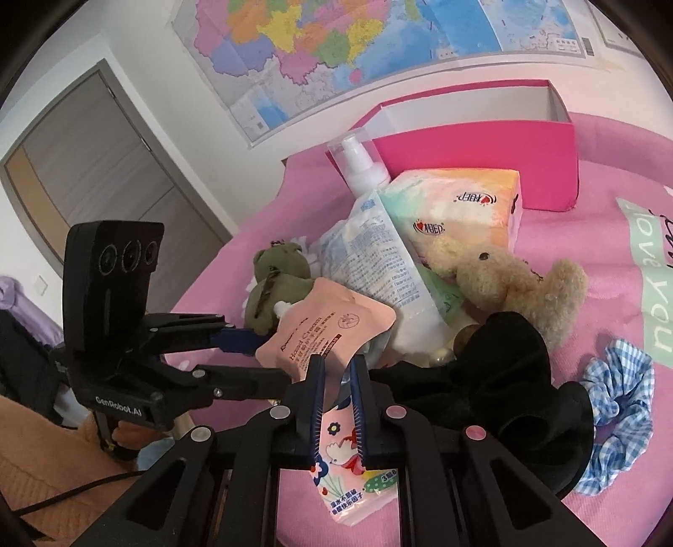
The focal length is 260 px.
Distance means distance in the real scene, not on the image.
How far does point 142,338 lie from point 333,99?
542mm

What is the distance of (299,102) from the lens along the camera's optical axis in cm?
47.8

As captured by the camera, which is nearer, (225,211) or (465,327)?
(465,327)

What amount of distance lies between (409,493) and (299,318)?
0.406ft

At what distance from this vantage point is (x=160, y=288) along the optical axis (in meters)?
1.209

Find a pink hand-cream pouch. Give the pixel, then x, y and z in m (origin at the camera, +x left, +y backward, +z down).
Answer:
(324,333), at (0.008, -0.139, 0.020)

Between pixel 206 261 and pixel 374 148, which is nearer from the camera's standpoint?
pixel 374 148

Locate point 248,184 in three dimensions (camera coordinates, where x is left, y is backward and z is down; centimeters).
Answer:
(37.1, -95.6, -46.4)

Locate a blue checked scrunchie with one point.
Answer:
[618,404]

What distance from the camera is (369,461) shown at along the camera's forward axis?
6.3cm

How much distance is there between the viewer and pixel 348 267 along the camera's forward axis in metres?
0.186

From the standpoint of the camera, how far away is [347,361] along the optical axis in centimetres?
12.0

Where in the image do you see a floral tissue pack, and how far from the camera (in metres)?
(349, 476), 0.108 metres

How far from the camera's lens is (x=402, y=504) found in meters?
0.048

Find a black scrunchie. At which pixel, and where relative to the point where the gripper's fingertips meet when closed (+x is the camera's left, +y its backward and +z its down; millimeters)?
(504, 370), offset (-70, 38, -5)

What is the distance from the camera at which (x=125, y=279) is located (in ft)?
0.408

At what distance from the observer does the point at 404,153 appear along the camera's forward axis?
228 mm

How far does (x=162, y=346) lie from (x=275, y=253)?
135mm

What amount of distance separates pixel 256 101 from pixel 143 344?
0.703 m

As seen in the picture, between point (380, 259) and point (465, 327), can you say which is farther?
point (380, 259)

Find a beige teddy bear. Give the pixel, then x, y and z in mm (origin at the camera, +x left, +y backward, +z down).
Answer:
(504, 278), at (-86, -115, -9)

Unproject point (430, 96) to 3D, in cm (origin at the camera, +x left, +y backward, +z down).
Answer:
(-13.7, -28.2, -29.8)
